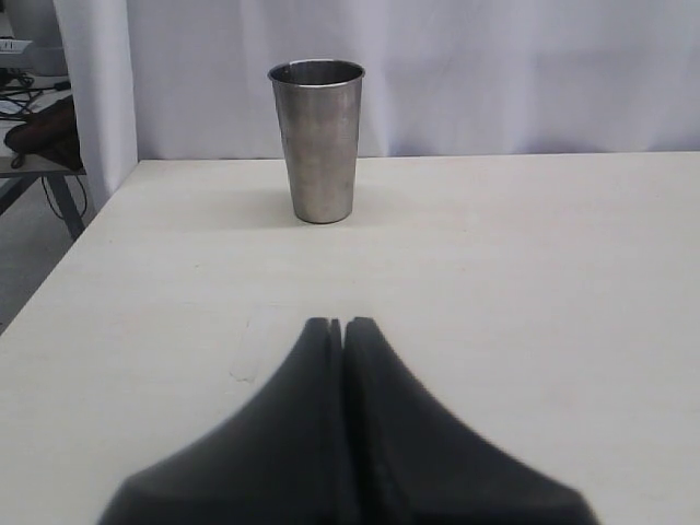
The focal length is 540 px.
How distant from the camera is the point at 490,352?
0.380 metres

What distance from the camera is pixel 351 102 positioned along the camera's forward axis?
0.482 meters

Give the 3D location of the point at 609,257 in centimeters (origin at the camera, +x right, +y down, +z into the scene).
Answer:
(23.0, 1.7, 47.7)

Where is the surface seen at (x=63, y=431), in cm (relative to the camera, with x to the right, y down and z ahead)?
(-17.4, 11.8, 33.3)

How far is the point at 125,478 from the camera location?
305 millimetres

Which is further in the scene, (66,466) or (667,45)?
(667,45)

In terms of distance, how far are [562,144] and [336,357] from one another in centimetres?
64.7

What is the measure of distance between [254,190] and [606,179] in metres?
0.393

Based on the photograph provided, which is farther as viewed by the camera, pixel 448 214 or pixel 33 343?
pixel 448 214

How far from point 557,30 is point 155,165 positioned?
1.619ft

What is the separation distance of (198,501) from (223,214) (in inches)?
20.66

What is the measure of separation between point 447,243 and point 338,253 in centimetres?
10.3

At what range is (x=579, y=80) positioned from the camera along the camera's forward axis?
0.628 m

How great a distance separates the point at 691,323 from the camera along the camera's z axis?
15.83 inches

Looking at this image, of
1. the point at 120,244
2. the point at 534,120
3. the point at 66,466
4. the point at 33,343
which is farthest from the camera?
the point at 534,120

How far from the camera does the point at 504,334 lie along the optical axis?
396 mm

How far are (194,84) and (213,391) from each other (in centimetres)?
39.9

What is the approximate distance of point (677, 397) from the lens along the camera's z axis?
0.343 metres

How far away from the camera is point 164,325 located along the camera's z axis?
41.5 cm

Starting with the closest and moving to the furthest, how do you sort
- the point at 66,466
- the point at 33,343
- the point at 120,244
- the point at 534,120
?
the point at 66,466 < the point at 33,343 < the point at 120,244 < the point at 534,120

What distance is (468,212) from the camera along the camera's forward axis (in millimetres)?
551

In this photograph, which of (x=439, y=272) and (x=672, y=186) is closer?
(x=439, y=272)

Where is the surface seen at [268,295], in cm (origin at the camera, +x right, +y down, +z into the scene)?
(-6.5, 4.8, 44.3)
